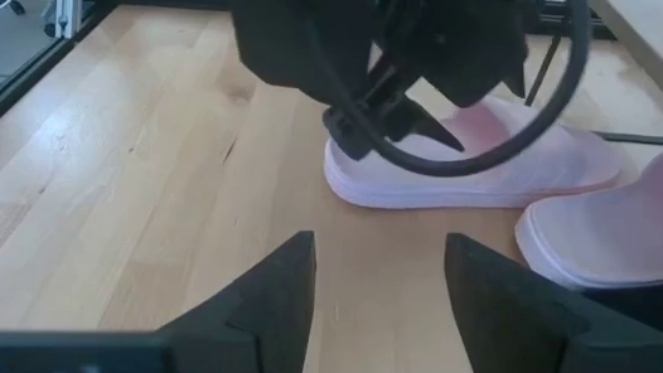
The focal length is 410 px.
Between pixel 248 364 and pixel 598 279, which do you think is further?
pixel 598 279

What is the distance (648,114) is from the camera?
1.451ft

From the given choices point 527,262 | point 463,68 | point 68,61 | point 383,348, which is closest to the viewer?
point 463,68

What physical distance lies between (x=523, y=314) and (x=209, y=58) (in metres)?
0.49

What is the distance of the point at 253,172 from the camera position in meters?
0.36

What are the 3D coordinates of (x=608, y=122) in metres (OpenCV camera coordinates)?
(0.295, -0.068, 0.429)

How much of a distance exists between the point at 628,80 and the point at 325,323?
19.07 inches

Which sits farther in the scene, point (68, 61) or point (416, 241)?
point (68, 61)

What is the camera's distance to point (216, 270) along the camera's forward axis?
0.951ft

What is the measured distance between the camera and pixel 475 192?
328mm

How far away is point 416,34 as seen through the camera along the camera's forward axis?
212 millimetres

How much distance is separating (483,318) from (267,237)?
24.4 cm

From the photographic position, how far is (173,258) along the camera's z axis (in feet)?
0.97

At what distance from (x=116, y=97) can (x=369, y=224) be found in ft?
0.99

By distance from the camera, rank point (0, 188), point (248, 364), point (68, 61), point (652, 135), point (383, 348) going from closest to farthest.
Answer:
point (248, 364), point (383, 348), point (0, 188), point (652, 135), point (68, 61)

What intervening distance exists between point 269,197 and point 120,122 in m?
0.18

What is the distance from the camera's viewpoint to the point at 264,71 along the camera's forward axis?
183 mm

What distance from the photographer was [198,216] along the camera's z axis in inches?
12.73

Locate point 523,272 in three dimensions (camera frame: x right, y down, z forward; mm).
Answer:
(38, 17, 80)

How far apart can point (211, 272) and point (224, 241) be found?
2.8cm

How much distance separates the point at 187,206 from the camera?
33.0 centimetres

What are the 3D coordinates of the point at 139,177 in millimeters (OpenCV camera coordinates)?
(-164, -8, 351)
